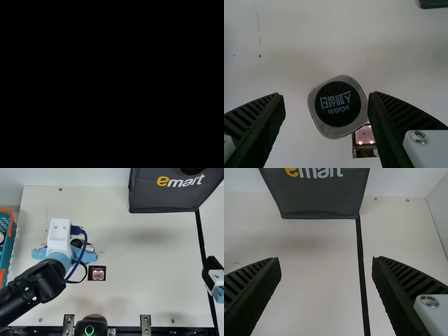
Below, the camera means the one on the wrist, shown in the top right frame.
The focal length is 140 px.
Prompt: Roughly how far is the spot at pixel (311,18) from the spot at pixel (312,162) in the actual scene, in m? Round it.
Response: roughly 0.30 m

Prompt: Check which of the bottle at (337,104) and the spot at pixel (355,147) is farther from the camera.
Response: It's the spot at pixel (355,147).

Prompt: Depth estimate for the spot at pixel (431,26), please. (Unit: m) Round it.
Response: It's roughly 0.30 m from the lens.

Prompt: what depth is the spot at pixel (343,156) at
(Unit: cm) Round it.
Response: Close to 26 cm.

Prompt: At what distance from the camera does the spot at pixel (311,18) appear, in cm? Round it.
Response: That's 32 cm.

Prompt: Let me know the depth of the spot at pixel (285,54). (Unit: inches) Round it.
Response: Roughly 12 in from the viewpoint.

